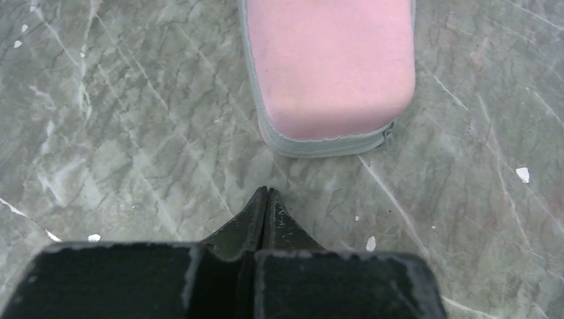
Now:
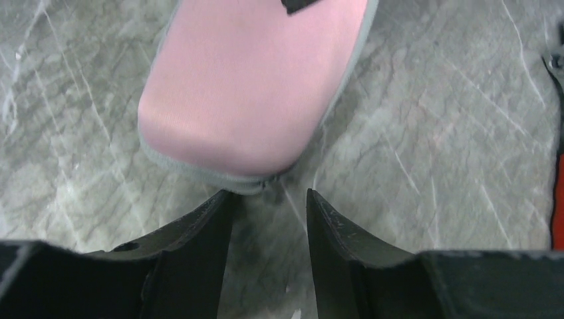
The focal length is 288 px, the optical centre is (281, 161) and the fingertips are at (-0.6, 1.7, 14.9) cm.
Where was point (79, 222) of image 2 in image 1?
[156, 183]
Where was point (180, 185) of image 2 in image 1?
[237, 137]
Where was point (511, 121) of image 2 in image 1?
[552, 25]
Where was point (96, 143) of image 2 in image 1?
[157, 114]
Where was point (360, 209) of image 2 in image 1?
[411, 133]
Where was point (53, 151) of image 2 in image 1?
[124, 127]
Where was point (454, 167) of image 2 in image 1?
[499, 79]
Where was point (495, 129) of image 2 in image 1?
[536, 35]
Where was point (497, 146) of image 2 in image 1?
[542, 51]
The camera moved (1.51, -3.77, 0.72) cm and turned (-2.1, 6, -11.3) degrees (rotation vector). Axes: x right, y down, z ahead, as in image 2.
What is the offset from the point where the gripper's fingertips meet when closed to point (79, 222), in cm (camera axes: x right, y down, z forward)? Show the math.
In image 1: (156, 183)
Lens distortion: small
With the camera's turn undone = (156, 183) rotated by (2.1, -6, 11.3) degrees = (118, 144)
Parallax in y = 144 - 222 = -78 px
Pixels from centre = 144 - 161 = -17 px
Depth = (focal length × move down - pixels from centre × move ahead) / parallax = (288 × (-3.77) - (-17) × 0.72) / (-78) = (-1085.76 - (-12.24)) / (-78) = -1073.52 / (-78) = 13.8 cm
Right of the camera = (x - centre x) × depth / focal length = (79 - 281) × 13.8 / 288 = -9.7 cm
Down from the camera = (y - centre y) × depth / focal length = (222 - 161) × 13.8 / 288 = 2.9 cm
From the fingertips = (right, down, depth) - fingertips = (-9.7, 2.9, 13.8) - (-0.6, 1.7, 14.9) = (-9.1, 1.2, -1.1) cm
Would the fingertips close on that exact spot? no
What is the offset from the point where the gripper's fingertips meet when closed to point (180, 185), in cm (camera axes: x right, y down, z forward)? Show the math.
In image 1: (237, 137)
Lens distortion: small
With the camera's turn undone = (237, 137) rotated by (2.1, -6, 11.3) degrees = (212, 114)
Parallax in y = 114 - 185 = -71 px
Pixels from centre = 114 - 161 = -47 px
Depth = (focal length × move down - pixels from centre × move ahead) / parallax = (288 × (-3.77) - (-47) × 0.72) / (-71) = (-1085.76 - (-33.84)) / (-71) = -1051.92 / (-71) = 14.8 cm
Right of the camera = (x - centre x) × depth / focal length = (180 - 281) × 14.8 / 288 = -5.2 cm
Down from the camera = (y - centre y) × depth / focal length = (185 - 161) × 14.8 / 288 = 1.2 cm
From the fingertips = (right, down, depth) - fingertips = (-5.2, 1.2, 14.8) - (-0.6, 1.7, 14.9) = (-4.6, -0.5, -0.1) cm
Would the fingertips close on that exact spot? maybe
